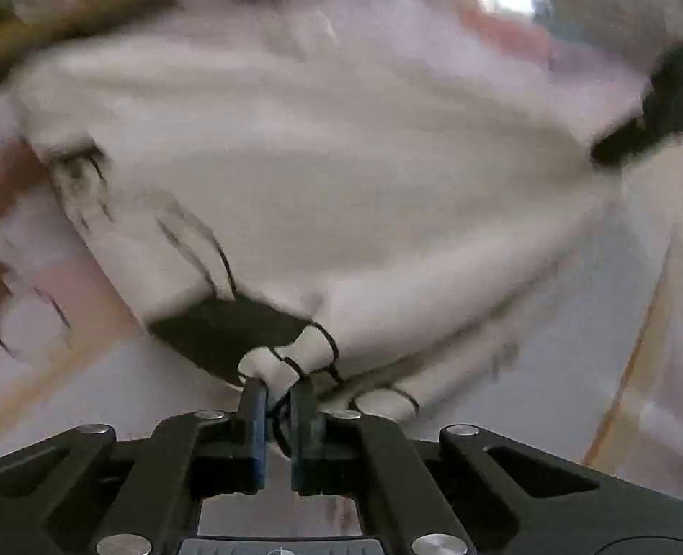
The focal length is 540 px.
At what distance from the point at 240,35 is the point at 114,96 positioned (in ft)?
0.648

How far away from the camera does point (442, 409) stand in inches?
7.39

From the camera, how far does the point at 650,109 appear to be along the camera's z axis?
0.677 ft

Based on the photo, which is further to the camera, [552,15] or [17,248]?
[552,15]

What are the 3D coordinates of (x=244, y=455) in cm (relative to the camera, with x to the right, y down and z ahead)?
(-1.7, 3.2, 9.1)

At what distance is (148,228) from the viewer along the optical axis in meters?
0.231

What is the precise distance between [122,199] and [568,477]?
0.743 ft

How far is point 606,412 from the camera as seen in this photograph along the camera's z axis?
0.629ft

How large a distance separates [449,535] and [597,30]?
0.533m

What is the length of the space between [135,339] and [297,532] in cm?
10.5

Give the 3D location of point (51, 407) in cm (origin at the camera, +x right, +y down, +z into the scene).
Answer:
(-11.4, 5.3, 18.7)

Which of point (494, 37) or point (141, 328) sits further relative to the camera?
point (494, 37)

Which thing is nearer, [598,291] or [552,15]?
[598,291]

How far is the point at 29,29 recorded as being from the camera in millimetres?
412

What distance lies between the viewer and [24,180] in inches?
11.75

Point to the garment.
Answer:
[318,168]

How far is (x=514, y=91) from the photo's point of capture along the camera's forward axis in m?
0.377

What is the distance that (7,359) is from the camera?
8.03 inches
